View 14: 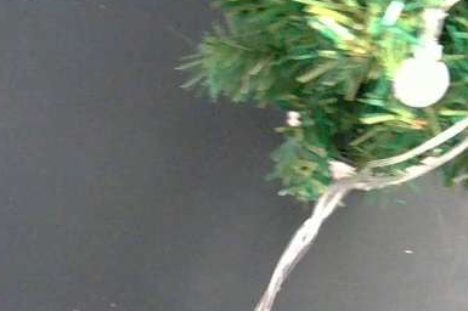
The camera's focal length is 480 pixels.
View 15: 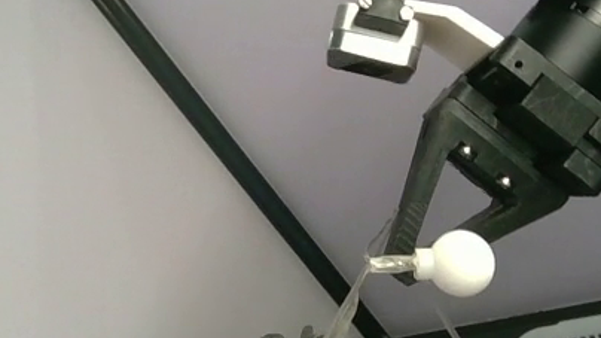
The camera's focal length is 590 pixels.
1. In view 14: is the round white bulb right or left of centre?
right
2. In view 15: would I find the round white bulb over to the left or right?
right
